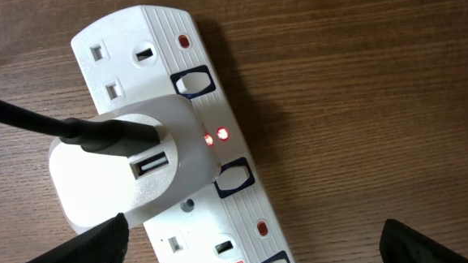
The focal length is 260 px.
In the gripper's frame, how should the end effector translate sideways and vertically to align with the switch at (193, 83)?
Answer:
Left: 3.3 centimeters, up: 3.8 centimeters.
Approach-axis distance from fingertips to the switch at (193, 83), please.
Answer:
6.6 centimeters.
